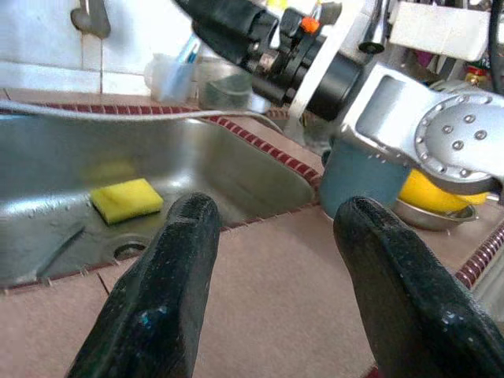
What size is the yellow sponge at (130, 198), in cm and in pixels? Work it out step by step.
Real size ≈ 9.6 cm
Endpoints: (97, 208), (156, 192)
Apparent size = √((156 − 97)² + (208 − 192)²) = 61 px
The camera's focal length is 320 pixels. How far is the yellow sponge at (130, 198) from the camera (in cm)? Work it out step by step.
Distance = focal length × real size ÷ apparent size = 320 × 9.6 ÷ 61 = 50.4 cm
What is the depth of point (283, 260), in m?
0.261
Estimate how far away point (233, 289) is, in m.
0.218
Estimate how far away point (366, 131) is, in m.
0.216
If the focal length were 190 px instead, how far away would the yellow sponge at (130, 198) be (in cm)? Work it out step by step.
Distance = focal length × real size ÷ apparent size = 190 × 9.6 ÷ 61 = 29.9 cm
